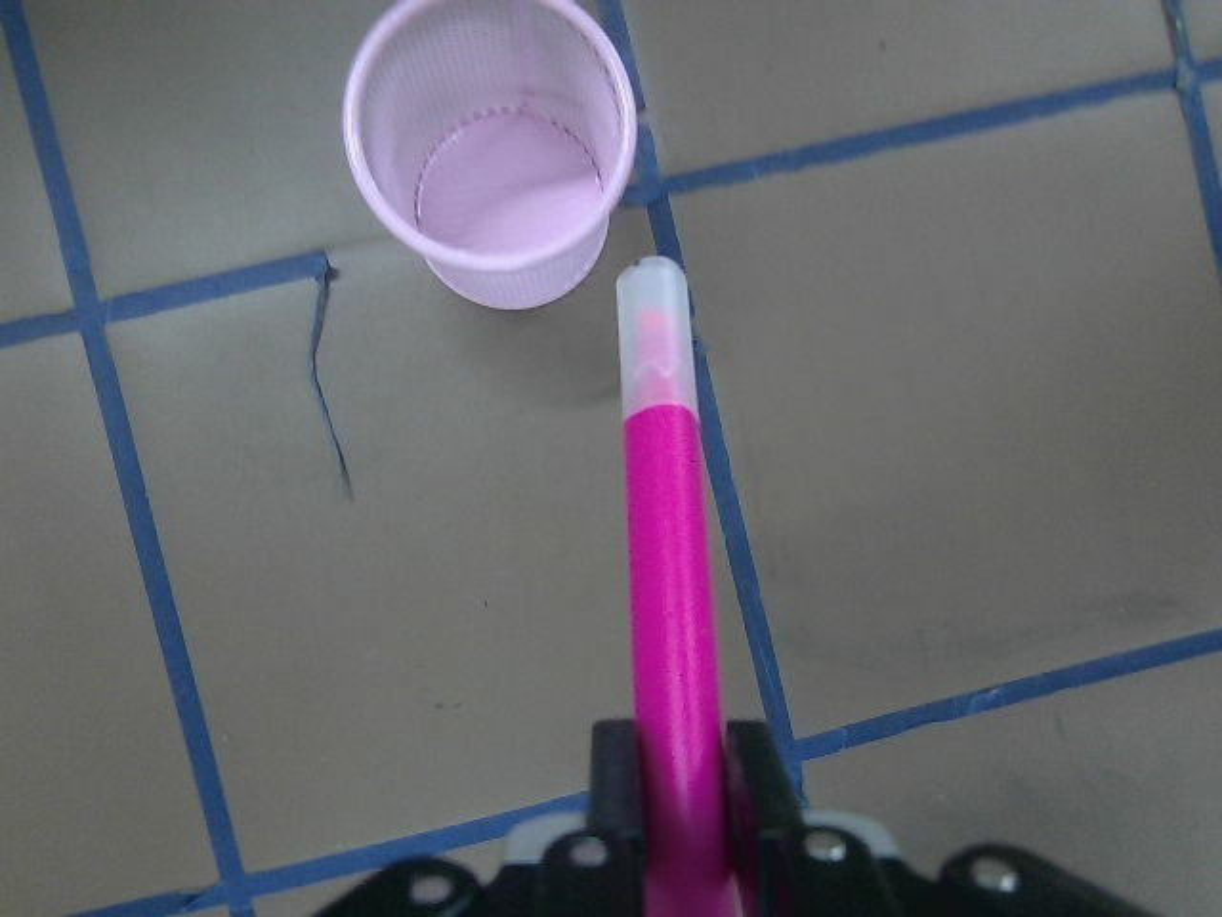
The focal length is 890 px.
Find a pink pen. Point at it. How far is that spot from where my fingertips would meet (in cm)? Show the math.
Where the fingertips would meet: at (680, 778), depth ≈ 16.0 cm
Pink pen: at (690, 883), depth ≈ 14.0 cm
Ahead = object depth − fingertip depth = 14.0 − 16.0 = -2.0 cm
Right of the fingertips ≈ 0.0 cm
Down from the fingertips ≈ 0.9 cm
Straight-line distance = √(ahead² + right² + down²) = √((-2.0)² + 0.0² + 0.9²) = 2.2 cm
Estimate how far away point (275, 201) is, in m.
0.368
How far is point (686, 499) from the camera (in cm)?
16.9
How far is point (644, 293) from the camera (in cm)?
19.0
